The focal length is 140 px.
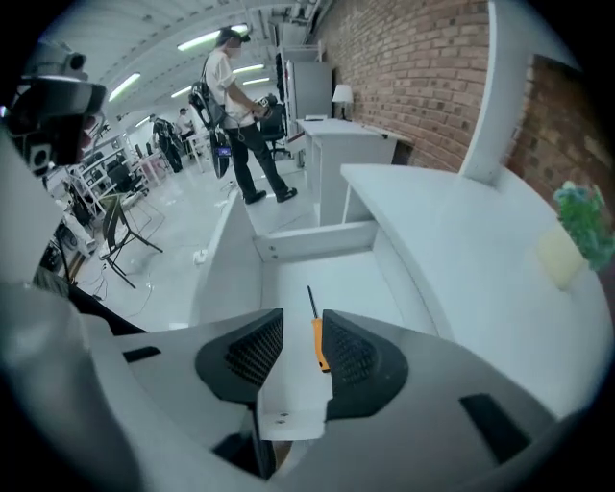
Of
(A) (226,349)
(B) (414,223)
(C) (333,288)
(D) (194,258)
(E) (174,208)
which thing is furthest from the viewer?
(E) (174,208)

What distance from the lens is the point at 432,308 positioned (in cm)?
8.8

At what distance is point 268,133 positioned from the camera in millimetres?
2313

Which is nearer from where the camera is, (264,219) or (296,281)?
(296,281)

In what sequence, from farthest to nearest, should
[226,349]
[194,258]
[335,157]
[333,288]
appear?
1. [194,258]
2. [335,157]
3. [333,288]
4. [226,349]

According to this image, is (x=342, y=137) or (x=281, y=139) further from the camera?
(x=281, y=139)

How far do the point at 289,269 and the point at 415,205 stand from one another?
0.917ft

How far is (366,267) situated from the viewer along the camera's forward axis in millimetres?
331

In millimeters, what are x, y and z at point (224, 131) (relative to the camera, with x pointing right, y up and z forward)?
(-663, 928, 943)

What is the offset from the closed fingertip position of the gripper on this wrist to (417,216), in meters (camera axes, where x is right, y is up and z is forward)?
(0.141, 0.084, 0.040)

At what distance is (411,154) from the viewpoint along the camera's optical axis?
27.48 inches

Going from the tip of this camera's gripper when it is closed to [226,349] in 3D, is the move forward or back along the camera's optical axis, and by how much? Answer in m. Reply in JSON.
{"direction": "back", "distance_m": 0.059}

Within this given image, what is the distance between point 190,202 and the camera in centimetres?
179.7

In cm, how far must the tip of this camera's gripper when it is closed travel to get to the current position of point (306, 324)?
19.0

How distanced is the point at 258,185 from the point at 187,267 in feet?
4.31

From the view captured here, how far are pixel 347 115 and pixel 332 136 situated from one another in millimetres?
1177

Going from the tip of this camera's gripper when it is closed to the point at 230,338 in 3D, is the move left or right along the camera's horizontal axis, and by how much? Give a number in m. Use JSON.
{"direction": "left", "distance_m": 0.027}

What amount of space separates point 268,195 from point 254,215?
1.260 feet

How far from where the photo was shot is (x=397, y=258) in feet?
0.85

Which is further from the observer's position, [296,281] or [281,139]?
[281,139]

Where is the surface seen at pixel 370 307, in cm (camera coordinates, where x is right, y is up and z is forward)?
(13.7, -13.3, 27.2)

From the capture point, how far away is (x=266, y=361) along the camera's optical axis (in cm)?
7.9

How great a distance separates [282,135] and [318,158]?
6.908ft

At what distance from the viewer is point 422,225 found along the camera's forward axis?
137mm

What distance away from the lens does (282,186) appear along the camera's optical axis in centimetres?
142.5

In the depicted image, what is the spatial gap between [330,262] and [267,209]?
4.180 feet

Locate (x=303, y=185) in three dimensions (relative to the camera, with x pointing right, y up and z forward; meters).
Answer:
(-0.015, 0.722, 1.775)
